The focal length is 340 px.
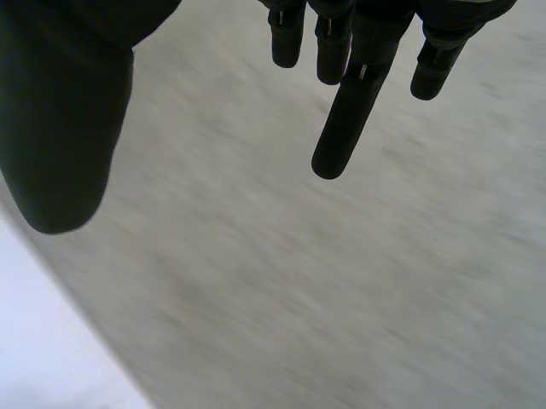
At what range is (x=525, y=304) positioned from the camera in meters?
0.60

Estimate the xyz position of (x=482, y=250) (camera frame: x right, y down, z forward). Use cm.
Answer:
(39.1, 8.9, 61.4)

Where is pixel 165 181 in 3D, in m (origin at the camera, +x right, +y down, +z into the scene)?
(-0.187, -0.035, 0.599)

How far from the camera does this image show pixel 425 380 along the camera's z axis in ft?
1.90

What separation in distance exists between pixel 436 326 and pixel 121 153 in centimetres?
64.0

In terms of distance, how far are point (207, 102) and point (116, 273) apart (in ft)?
1.13

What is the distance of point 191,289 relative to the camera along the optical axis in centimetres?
57.9

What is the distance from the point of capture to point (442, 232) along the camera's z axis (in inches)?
24.20

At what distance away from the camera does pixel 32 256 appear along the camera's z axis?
1.878 ft

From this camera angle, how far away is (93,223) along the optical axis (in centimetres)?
58.5

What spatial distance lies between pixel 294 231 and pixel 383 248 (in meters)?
0.16

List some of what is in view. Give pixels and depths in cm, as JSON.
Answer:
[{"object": "mottled grey wall", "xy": [273, 281], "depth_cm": 58.7}]

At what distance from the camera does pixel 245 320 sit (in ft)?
1.89

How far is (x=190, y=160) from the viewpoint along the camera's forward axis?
1.988ft

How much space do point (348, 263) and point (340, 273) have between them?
0.071 feet
